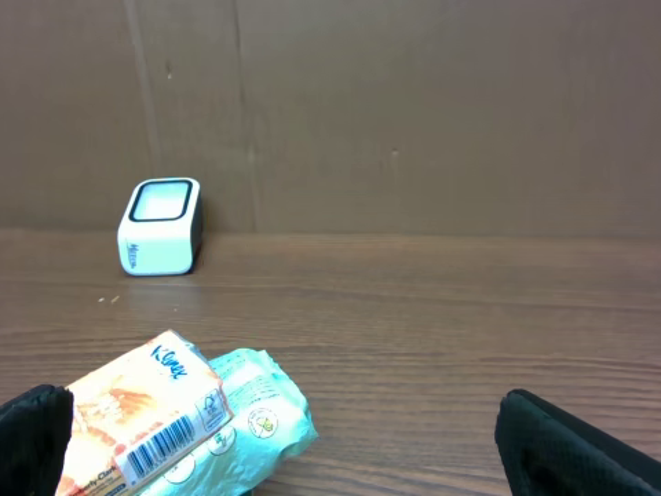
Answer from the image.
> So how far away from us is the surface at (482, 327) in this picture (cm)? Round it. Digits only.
44
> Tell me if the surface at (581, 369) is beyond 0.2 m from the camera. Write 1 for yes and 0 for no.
1
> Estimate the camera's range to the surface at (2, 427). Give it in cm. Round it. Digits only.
7
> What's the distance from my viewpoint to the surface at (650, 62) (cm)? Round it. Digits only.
52
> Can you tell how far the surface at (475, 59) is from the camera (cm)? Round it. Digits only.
53
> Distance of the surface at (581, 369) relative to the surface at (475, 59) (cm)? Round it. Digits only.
35
